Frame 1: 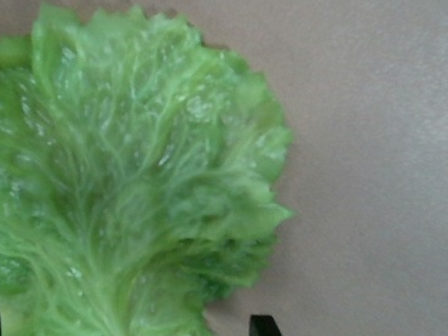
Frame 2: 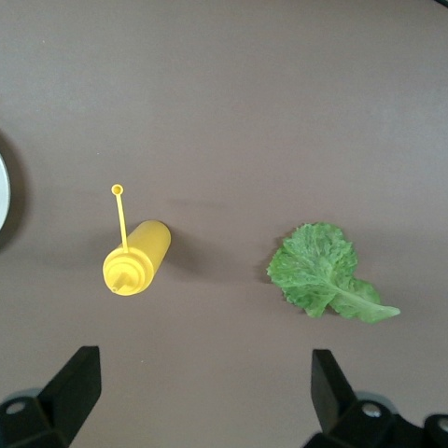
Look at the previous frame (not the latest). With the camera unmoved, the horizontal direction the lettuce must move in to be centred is right.
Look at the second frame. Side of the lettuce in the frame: right.
